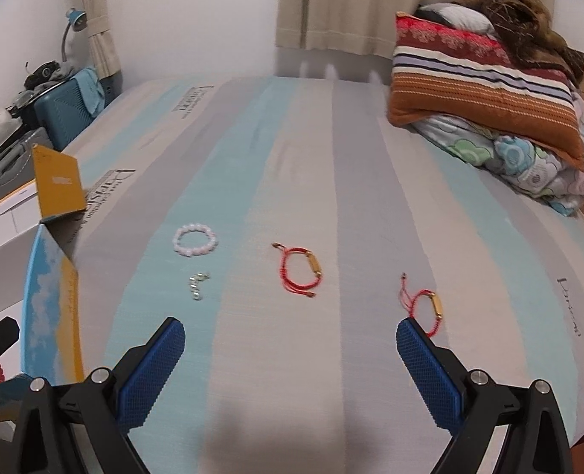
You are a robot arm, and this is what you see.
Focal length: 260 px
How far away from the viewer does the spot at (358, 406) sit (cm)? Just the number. 23.7
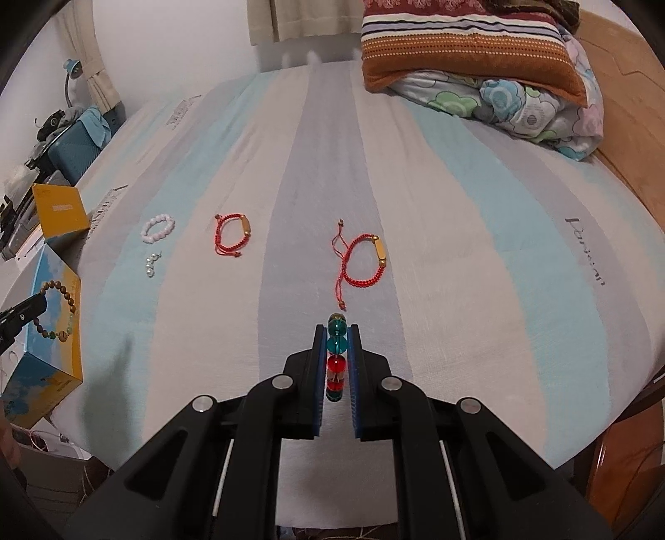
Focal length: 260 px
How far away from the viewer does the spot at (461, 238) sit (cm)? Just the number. 31.2
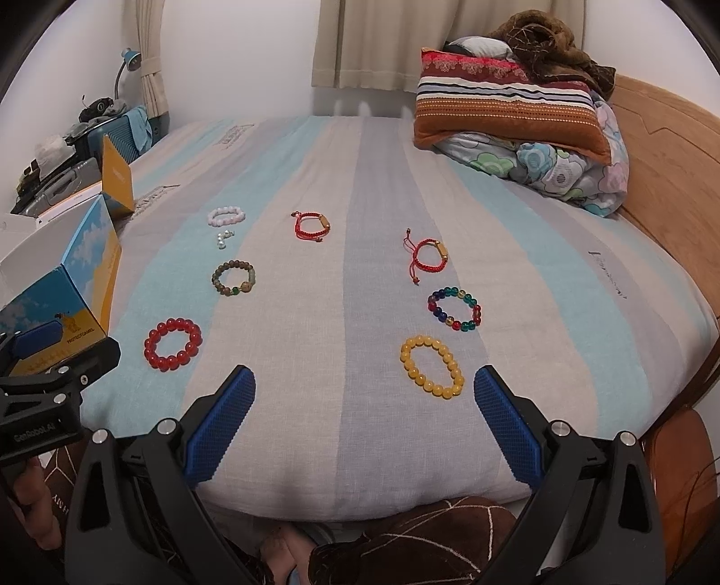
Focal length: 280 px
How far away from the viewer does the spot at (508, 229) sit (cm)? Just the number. 48.0
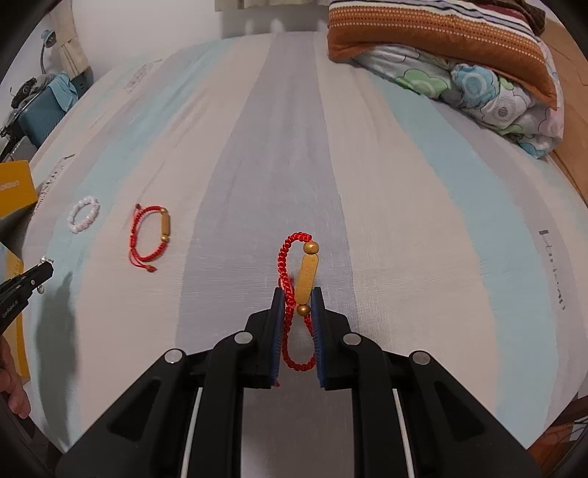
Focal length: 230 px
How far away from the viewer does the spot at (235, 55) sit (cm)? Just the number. 53.4
